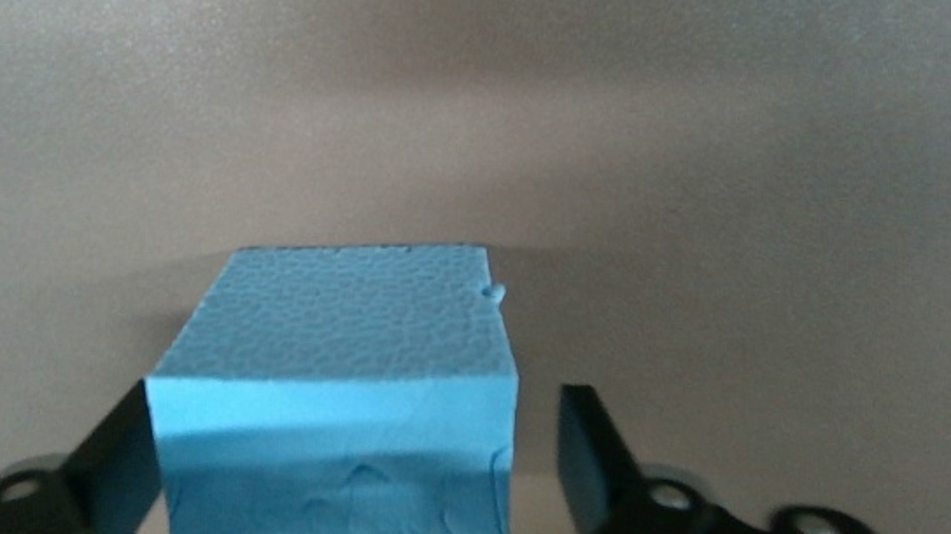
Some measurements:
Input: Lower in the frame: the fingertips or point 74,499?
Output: point 74,499
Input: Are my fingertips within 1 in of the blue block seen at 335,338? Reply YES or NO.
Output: NO
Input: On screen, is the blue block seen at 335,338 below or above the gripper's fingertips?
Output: above
